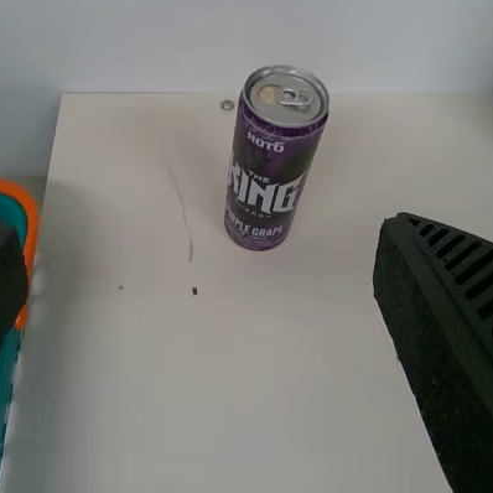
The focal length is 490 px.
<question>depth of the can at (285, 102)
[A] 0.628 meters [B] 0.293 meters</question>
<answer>B</answer>
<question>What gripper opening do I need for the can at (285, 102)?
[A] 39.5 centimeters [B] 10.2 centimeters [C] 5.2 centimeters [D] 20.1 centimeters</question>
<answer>C</answer>
